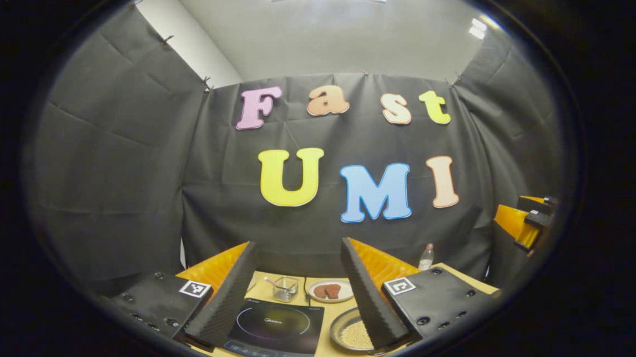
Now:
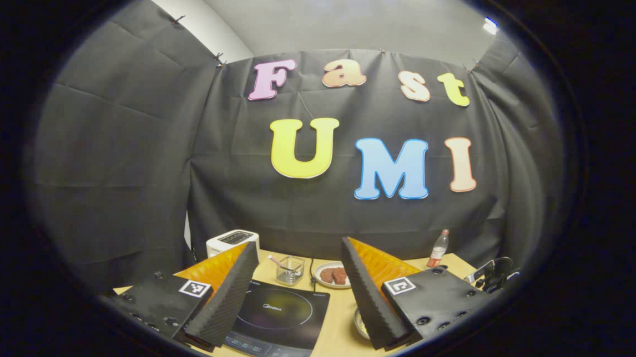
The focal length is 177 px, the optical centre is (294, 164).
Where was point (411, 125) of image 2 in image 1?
[393, 148]
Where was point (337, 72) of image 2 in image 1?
[321, 99]
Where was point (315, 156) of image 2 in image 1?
[302, 185]
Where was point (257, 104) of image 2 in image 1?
[244, 133]
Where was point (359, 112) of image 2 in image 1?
[343, 140]
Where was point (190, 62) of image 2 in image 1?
[178, 88]
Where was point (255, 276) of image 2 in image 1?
[252, 294]
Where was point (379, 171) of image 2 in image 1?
[364, 195]
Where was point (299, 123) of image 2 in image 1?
[286, 153]
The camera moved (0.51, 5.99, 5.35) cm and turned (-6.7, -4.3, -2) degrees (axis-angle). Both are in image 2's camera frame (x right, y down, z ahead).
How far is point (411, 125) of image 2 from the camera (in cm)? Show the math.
In image 1: (393, 148)
Lens distortion: too large to triangulate
Estimated depth ≈ 75.7 cm
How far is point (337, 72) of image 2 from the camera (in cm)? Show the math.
In image 1: (321, 99)
Lens distortion: too large to triangulate
Estimated depth ≈ 91.6 cm
